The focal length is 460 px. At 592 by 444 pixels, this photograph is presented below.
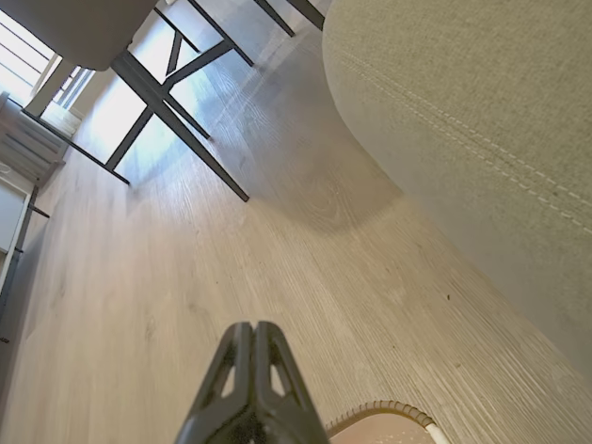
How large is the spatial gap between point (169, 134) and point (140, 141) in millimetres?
347

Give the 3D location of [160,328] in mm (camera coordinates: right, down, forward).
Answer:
(-329, 260, 1086)

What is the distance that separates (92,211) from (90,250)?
14.26 inches

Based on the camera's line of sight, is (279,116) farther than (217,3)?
No

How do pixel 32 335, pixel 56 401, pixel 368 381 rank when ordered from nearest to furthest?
1. pixel 368 381
2. pixel 56 401
3. pixel 32 335

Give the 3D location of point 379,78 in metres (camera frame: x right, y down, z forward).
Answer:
(0.061, -0.105, 0.359)

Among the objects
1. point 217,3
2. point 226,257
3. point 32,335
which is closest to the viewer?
point 226,257

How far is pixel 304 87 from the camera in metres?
1.21

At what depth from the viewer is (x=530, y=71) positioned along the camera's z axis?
0.25 metres

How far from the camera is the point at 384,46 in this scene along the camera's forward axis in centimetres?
36.3

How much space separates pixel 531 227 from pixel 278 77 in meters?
1.18

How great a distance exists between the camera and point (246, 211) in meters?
1.09

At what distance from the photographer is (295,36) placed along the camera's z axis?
4.714ft

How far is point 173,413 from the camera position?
2.857ft

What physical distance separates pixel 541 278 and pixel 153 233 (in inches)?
50.73

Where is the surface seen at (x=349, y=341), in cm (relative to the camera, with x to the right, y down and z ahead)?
(7.8, 17.5, 67.5)

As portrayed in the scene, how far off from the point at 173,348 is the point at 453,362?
64.5cm

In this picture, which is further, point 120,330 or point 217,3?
point 217,3

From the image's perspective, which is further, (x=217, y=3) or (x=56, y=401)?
(x=217, y=3)

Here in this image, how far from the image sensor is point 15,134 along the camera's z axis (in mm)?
3163

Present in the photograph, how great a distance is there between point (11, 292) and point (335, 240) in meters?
2.36

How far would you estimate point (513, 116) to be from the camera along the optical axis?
0.26m

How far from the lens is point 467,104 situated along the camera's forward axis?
28.2cm
